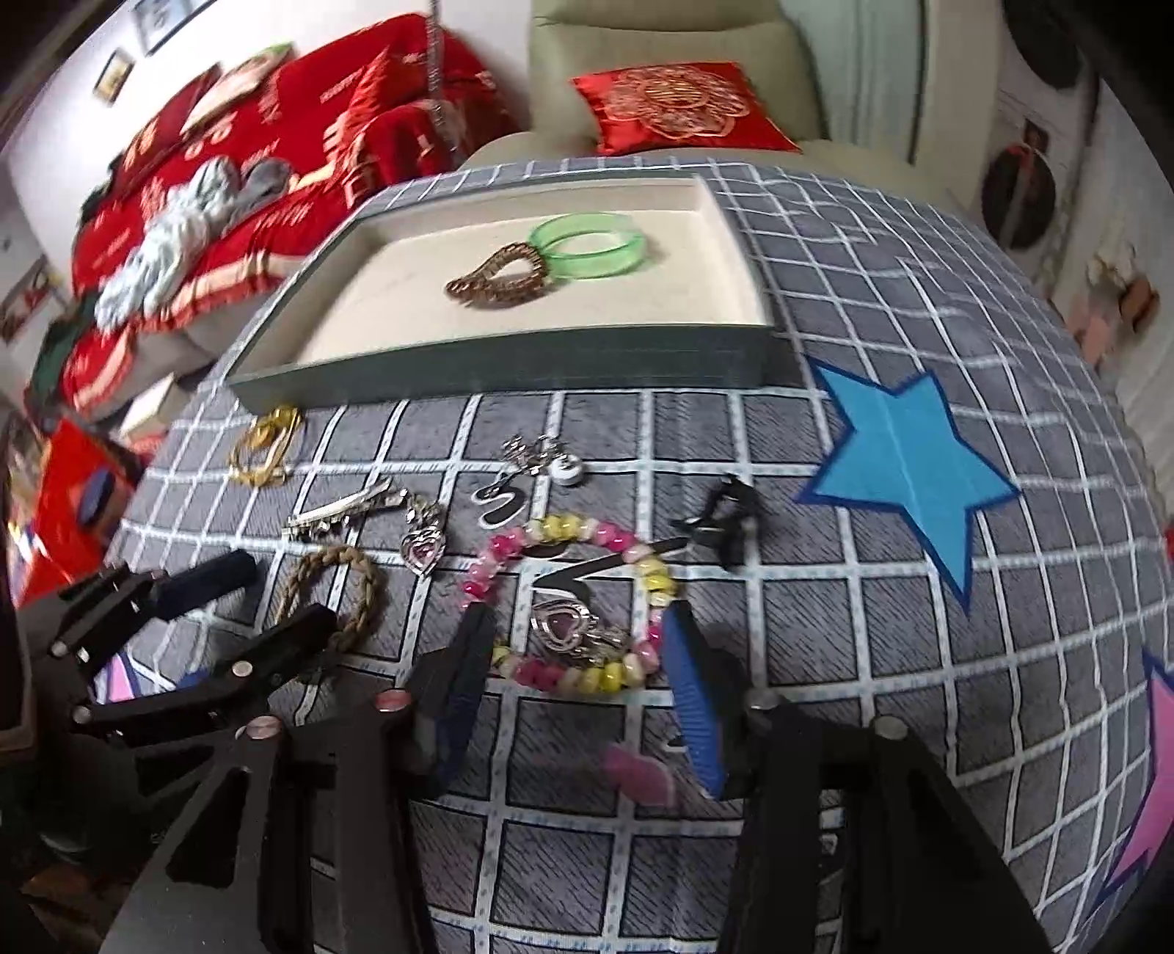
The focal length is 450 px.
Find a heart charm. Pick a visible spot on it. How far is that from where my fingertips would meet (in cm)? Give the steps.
Where the fingertips would meet: pixel (578, 625), depth ~ 12.9 cm
Heart charm: pixel (422, 548), depth ~ 16.1 cm
Ahead = object depth - fingertip depth = 16.1 - 12.9 = 3.2 cm
Right of the fingertips ~ -5.8 cm
Down from the fingertips ~ -1.9 cm
Distance = sqrt(ahead**2 + right**2 + down**2) = sqrt(3.2**2 + (-5.8)**2 + (-1.9)**2) = 6.9 cm
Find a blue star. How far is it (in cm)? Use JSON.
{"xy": [902, 459], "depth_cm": 16.0}
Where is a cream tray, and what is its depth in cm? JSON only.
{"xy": [368, 326], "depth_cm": 24.9}
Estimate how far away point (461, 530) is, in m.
0.167
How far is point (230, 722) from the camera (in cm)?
8.9
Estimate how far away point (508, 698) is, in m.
0.133
